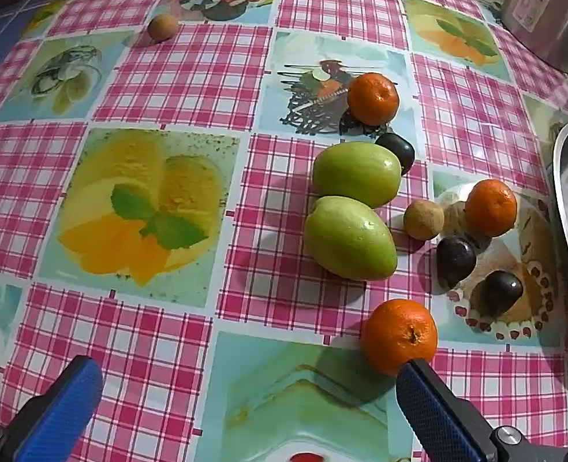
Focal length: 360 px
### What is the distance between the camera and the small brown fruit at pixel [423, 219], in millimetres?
195 mm.

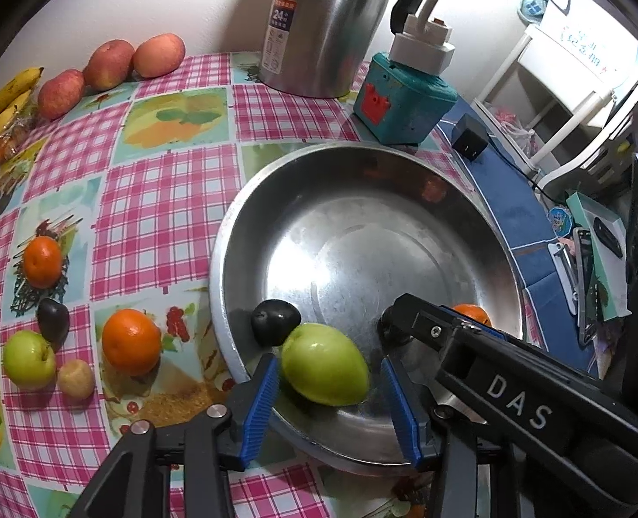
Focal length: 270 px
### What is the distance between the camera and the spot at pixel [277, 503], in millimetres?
105 mm.

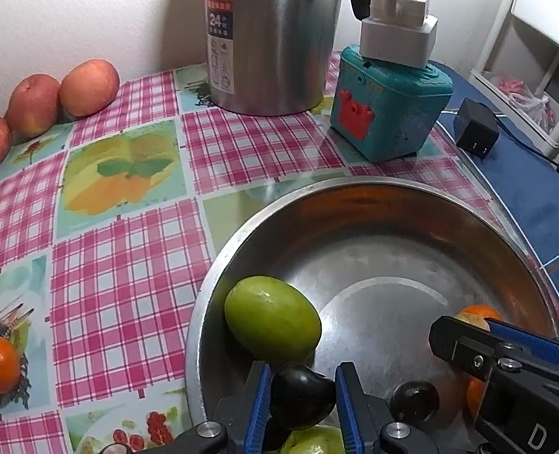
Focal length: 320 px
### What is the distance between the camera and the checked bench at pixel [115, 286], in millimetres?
184 mm.

